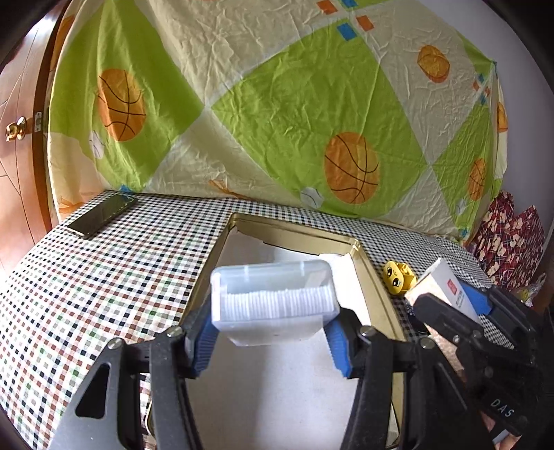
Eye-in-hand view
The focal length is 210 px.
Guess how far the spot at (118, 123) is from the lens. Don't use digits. Twelve inches
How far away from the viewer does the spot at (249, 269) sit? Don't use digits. Three inches
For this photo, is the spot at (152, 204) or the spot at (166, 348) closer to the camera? The spot at (166, 348)
